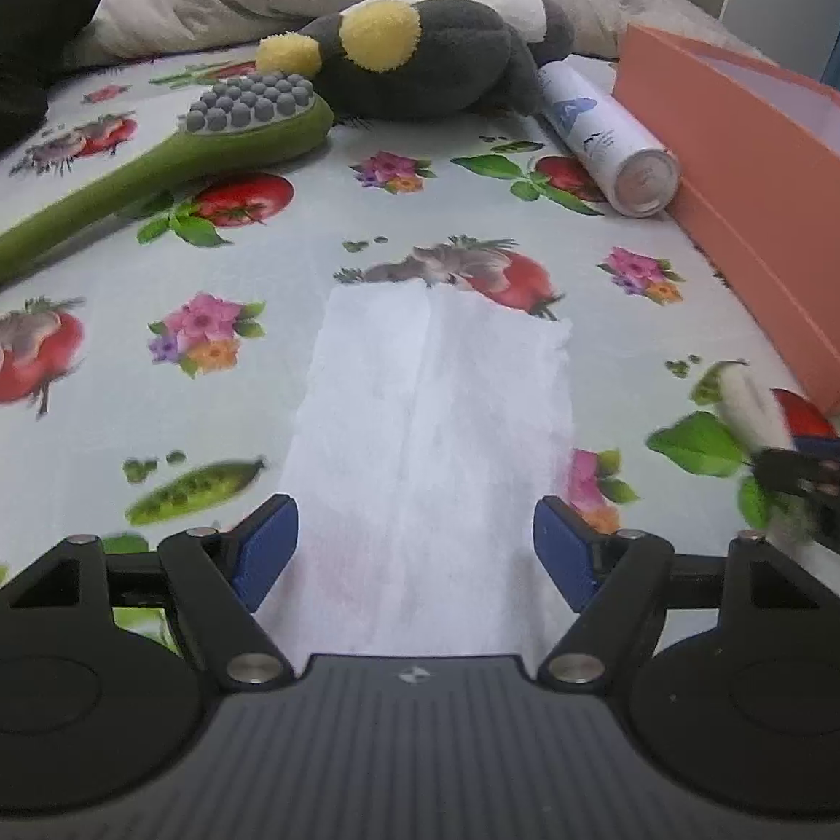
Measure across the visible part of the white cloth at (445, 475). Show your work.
Real span ≈ 11.0 cm
Edge pixels: (283, 475), (566, 475)
Span in the image = 566 − 283 = 283 px
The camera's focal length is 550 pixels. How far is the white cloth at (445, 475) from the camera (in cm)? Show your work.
Distance from the camera = focal length × real span / span in the image = 550 × 11.0 / 283 = 21.4 cm
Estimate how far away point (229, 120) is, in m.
0.32
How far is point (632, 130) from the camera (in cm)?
33.9
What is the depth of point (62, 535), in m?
0.17
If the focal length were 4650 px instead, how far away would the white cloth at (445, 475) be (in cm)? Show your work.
Distance from the camera = focal length × real span / span in the image = 4650 × 11.0 / 283 = 180.7 cm
